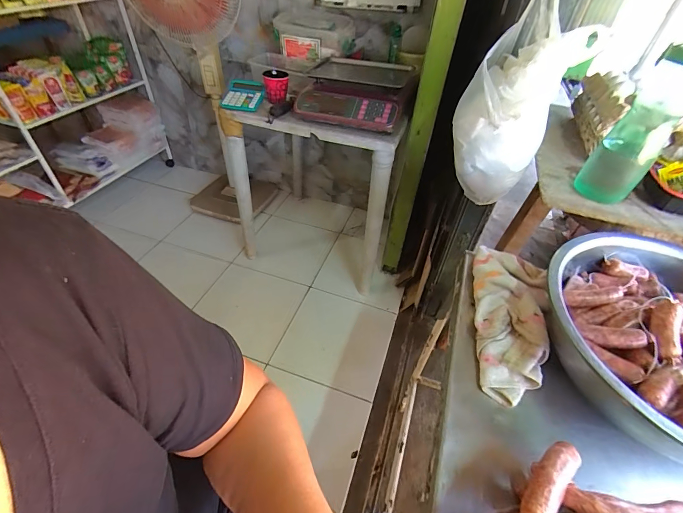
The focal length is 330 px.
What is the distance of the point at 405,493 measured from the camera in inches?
38.80

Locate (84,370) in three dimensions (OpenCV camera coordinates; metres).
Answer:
(-0.125, 0.055, 0.162)

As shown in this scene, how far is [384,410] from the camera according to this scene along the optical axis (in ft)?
3.70

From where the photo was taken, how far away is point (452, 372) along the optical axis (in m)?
0.50

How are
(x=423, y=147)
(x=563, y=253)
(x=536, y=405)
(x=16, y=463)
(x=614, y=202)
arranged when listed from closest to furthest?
(x=16, y=463) → (x=536, y=405) → (x=563, y=253) → (x=614, y=202) → (x=423, y=147)

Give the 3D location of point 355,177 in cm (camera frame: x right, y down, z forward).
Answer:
(6.9, -40.0, 167.9)

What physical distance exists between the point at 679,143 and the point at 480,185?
0.36 meters

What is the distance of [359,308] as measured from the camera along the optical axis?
4.479 feet

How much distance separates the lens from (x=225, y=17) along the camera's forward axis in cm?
124.2

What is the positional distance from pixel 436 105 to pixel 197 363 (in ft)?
3.29

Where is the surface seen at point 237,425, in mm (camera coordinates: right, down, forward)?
(-93, 151, 299)

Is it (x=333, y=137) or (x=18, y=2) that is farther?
(x=18, y=2)

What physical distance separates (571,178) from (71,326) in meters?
0.80

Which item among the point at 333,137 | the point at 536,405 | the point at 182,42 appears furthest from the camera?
the point at 182,42

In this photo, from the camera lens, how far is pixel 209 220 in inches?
67.51

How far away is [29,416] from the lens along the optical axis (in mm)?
148

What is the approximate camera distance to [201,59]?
1.30m

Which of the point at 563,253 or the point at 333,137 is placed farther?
the point at 333,137

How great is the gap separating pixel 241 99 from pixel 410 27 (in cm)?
69.0

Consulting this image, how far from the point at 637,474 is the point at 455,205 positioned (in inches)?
28.98

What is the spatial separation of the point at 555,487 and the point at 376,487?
0.82m

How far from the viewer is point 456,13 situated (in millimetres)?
829

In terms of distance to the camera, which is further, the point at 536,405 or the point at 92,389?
the point at 536,405
